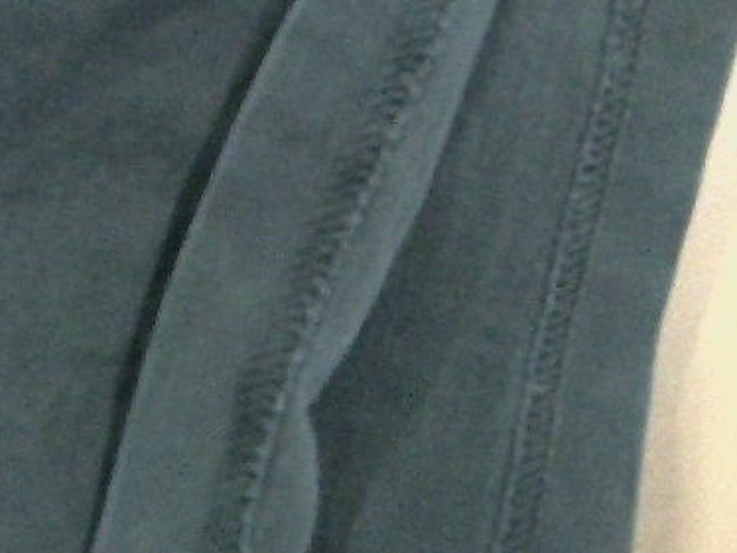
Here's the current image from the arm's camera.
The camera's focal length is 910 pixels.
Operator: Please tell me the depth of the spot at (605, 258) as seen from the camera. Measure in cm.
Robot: About 15.3 cm
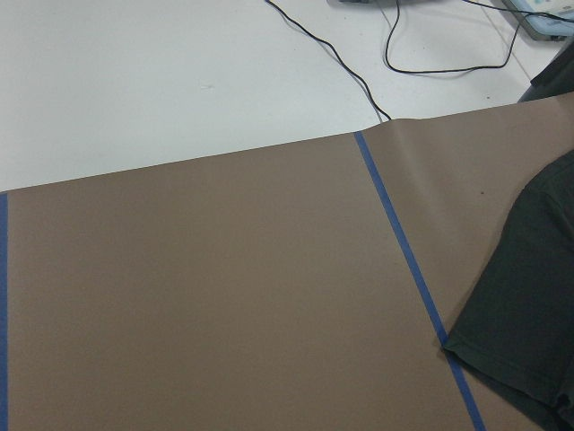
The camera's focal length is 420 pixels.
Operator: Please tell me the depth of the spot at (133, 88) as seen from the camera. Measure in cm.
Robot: About 63.8 cm
